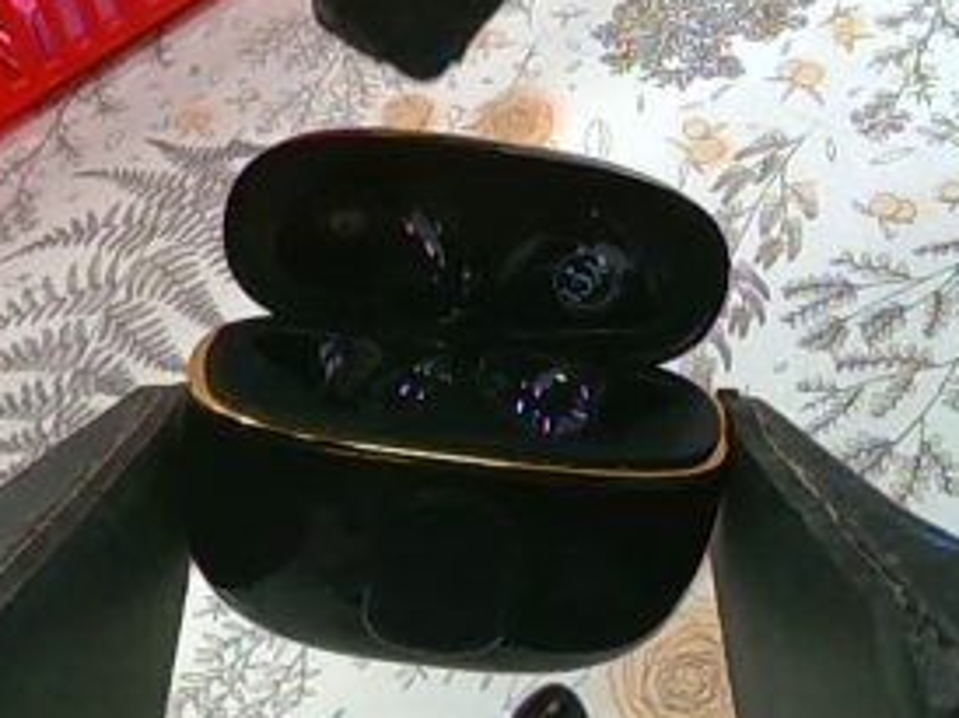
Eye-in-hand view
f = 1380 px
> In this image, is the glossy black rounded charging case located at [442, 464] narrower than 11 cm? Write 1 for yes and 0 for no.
1
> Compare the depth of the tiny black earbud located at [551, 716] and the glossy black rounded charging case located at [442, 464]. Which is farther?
the tiny black earbud
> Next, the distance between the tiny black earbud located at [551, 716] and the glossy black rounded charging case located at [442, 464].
208 mm
